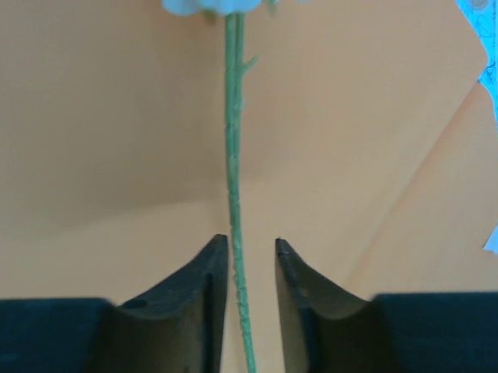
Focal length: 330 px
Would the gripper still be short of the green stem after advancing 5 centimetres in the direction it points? Yes
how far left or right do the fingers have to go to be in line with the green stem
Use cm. Left: 0.9 centimetres
